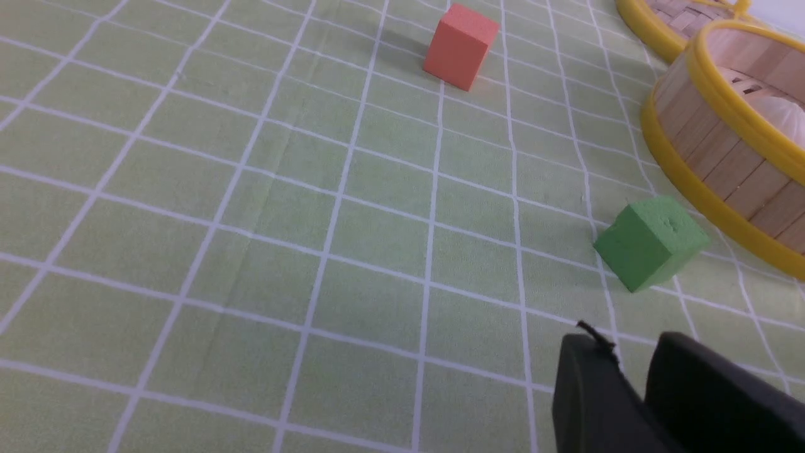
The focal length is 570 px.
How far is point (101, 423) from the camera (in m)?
0.179
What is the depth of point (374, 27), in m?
0.398
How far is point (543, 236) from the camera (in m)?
0.308
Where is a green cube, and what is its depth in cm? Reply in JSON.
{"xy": [652, 240], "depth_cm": 28.3}
